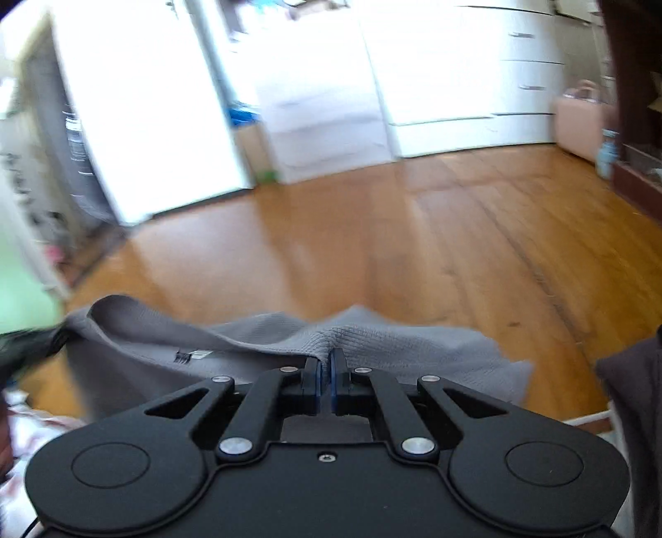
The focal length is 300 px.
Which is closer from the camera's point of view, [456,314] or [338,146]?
[456,314]

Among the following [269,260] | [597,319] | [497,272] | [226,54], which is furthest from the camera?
[226,54]

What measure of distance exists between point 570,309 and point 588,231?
259 millimetres

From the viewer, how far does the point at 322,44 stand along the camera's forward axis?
0.81 metres

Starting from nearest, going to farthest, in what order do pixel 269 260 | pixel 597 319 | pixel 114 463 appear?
pixel 114 463, pixel 597 319, pixel 269 260

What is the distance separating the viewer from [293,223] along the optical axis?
80.9 cm

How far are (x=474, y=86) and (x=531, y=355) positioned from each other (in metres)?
0.98

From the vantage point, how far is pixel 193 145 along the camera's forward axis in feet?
3.80

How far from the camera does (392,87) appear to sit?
2.901 feet

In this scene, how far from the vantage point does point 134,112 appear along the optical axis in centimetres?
111.0

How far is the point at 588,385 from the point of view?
0.841 feet

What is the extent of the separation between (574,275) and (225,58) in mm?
1384

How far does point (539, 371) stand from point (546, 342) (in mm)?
51

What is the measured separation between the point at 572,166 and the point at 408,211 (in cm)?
62.3

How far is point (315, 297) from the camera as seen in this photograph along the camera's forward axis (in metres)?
0.53

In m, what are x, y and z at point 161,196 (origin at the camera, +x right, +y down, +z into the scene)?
(-0.846, -0.468, 1.353)

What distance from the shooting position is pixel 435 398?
0.08m

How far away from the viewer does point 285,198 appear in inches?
39.83

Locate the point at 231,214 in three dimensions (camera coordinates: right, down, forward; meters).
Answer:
(-0.351, -0.270, 1.050)

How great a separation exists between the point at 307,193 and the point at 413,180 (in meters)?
0.34

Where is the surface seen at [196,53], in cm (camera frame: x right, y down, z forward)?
(-54.9, -97.2, 91.8)

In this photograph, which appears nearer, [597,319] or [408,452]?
[408,452]

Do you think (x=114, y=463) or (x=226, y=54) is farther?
(x=226, y=54)
